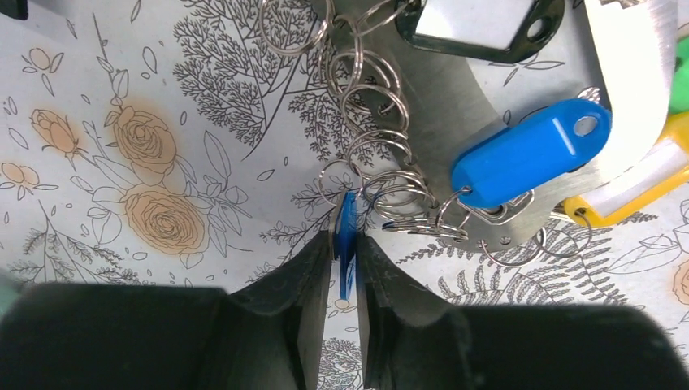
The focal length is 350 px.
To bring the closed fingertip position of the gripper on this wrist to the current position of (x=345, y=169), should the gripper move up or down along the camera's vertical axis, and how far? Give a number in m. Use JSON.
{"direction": "up", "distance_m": 0.030}

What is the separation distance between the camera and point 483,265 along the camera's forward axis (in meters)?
0.150

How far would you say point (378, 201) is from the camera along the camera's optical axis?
5.49 inches

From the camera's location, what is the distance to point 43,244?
18.2 cm

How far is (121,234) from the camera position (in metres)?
0.169

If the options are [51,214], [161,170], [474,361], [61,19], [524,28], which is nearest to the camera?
[474,361]

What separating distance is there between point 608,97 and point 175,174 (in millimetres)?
158

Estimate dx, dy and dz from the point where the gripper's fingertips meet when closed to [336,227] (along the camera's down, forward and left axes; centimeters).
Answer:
(-0.7, -0.3, 0.2)

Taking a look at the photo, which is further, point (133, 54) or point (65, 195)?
point (65, 195)

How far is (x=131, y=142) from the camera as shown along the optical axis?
0.462 ft

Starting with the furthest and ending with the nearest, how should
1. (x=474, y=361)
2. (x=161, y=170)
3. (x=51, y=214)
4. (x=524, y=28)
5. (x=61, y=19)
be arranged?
(x=51, y=214), (x=161, y=170), (x=61, y=19), (x=524, y=28), (x=474, y=361)

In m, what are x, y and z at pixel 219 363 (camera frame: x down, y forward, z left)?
(0.019, 0.040, 0.015)

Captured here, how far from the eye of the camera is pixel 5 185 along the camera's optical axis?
163 millimetres

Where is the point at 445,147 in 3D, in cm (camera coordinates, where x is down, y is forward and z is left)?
(-1.8, 12.2, -3.5)

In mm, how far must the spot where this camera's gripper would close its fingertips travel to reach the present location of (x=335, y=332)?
65

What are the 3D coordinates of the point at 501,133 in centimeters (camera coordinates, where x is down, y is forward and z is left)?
(-2.1, 11.1, -5.0)

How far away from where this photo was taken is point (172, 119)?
13.3cm

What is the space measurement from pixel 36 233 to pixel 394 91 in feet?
0.636

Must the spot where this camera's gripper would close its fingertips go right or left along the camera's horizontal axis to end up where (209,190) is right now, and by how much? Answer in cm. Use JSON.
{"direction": "left", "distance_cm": 5.6}

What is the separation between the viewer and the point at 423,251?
150 mm

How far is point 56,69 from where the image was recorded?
0.421 ft

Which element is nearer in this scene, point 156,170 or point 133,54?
point 133,54

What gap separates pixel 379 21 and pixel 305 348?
94mm

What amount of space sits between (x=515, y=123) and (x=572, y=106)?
0.018m

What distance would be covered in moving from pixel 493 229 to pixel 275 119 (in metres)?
0.094

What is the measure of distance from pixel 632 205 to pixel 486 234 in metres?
0.049

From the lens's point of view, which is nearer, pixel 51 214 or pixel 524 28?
pixel 524 28
